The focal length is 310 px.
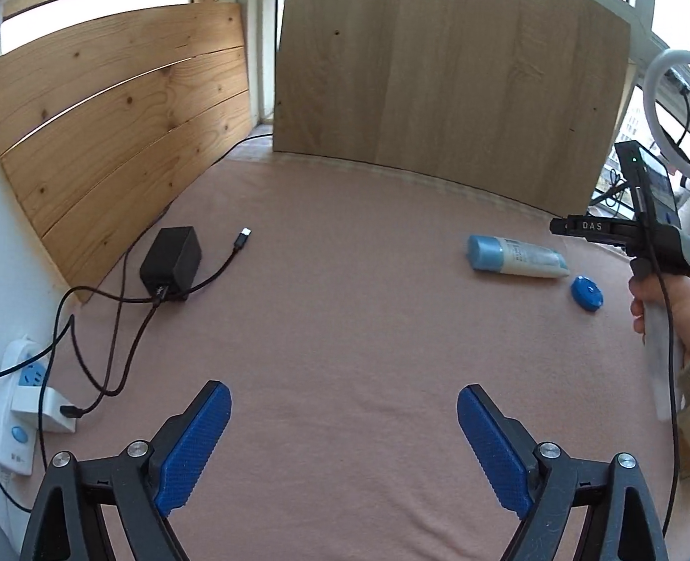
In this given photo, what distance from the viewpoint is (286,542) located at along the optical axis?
0.136 metres

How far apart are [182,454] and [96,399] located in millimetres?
199

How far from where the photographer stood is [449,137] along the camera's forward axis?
0.402 meters

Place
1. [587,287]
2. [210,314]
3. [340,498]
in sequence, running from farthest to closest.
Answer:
1. [587,287]
2. [210,314]
3. [340,498]

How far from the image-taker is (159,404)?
18.8 cm

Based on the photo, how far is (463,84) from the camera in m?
0.351

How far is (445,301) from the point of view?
0.906ft

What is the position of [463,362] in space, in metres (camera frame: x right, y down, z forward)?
(0.097, 0.066, 0.233)

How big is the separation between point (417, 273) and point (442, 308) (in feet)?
0.150

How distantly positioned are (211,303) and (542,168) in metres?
0.487

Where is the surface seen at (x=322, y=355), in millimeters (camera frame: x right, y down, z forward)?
(-17, 57, 230)

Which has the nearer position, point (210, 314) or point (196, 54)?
point (210, 314)

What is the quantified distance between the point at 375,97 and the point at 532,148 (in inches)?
9.73

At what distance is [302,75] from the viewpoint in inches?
15.19

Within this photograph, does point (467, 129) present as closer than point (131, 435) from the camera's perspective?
No

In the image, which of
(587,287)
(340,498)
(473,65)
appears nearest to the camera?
(340,498)

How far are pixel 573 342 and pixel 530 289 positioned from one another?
7.7cm

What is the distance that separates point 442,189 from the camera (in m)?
0.420

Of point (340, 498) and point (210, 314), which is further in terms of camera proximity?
point (210, 314)

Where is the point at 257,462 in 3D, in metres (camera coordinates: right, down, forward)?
(-0.057, 0.118, 0.171)

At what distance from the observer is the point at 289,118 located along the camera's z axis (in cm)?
43.0

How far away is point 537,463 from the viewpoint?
5.9 centimetres

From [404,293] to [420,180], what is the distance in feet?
0.748
